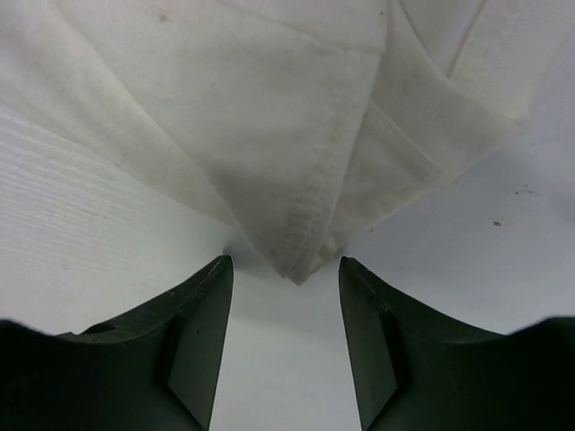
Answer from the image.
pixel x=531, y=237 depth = 150mm
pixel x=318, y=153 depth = 110mm
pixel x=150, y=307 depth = 90mm
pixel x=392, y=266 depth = 157mm
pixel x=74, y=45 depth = 96mm
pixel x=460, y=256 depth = 155mm
